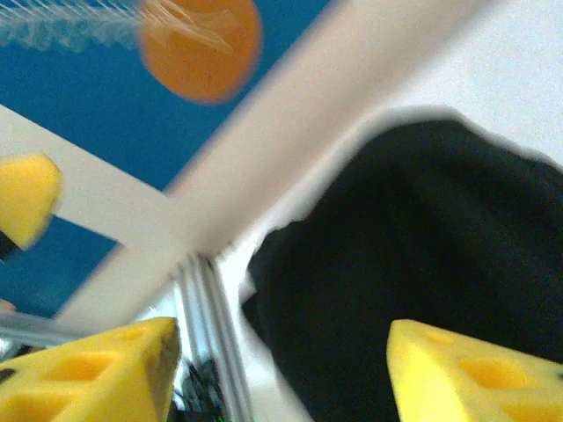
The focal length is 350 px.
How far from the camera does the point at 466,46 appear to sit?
1.520ft

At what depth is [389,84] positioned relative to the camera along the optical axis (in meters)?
0.567

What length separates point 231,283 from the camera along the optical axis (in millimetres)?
561

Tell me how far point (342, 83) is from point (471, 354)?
539 millimetres

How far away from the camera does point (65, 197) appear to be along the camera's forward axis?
0.512 meters

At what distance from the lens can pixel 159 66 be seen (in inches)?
17.55

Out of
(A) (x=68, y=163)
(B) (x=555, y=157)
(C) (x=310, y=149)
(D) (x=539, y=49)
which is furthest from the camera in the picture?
(C) (x=310, y=149)

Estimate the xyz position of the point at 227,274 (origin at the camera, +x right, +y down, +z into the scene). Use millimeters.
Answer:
(-88, 107, 580)

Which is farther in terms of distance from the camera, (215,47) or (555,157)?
(215,47)

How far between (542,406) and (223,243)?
0.639 metres

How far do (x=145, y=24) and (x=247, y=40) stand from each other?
0.129m

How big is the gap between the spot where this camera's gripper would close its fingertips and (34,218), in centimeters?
18.7

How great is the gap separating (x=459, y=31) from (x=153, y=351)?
618 millimetres

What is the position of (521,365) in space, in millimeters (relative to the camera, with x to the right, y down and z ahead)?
(47, 30, 67)

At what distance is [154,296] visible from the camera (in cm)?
69.2

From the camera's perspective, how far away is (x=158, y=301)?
68.0 centimetres

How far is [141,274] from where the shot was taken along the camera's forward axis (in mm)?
658

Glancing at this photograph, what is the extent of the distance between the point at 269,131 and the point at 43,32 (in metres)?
0.313

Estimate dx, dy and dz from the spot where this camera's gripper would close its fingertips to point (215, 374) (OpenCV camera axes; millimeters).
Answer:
(-93, 200, 399)

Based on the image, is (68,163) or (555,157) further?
(68,163)

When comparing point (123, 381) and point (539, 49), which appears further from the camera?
point (539, 49)

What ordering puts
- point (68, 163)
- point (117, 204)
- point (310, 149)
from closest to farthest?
point (68, 163) → point (117, 204) → point (310, 149)

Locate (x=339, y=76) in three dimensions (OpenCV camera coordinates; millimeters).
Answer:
(95, -212, 544)

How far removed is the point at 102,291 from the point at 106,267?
0.066 metres

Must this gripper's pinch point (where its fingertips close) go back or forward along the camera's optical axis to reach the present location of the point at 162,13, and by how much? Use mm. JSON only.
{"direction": "forward", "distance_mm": 318}

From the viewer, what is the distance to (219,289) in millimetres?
598

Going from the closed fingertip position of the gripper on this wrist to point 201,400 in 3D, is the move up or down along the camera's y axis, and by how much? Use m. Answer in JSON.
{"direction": "down", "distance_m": 0.217}
